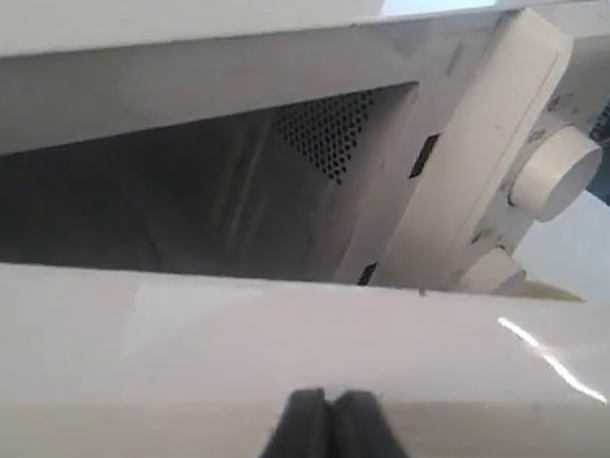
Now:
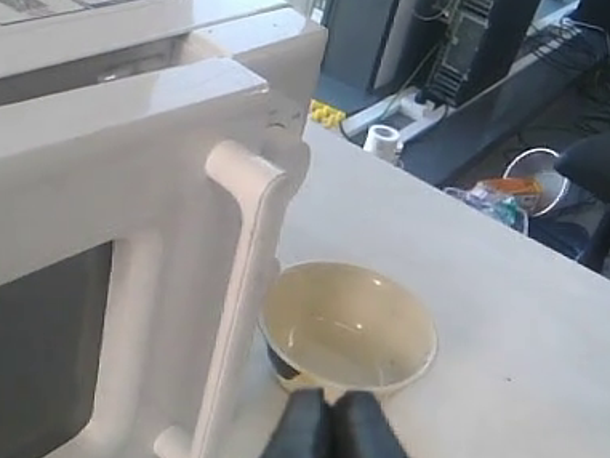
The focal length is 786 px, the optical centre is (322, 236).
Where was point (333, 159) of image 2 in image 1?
hidden
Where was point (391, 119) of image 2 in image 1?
hidden
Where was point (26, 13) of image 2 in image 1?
out of view
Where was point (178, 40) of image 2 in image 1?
[508, 15]
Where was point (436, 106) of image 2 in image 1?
hidden
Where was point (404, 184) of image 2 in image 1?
[596, 213]
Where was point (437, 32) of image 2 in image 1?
hidden
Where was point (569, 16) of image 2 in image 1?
out of view
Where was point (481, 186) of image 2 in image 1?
out of view
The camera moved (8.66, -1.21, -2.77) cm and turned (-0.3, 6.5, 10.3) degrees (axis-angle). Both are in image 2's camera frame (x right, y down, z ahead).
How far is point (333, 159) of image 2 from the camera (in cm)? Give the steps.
Same point in image 1: hidden, so can't triangulate
Estimated depth: about 85.3 cm
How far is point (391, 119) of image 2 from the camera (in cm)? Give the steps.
Same point in image 1: hidden, so can't triangulate
Estimated depth: about 285.2 cm
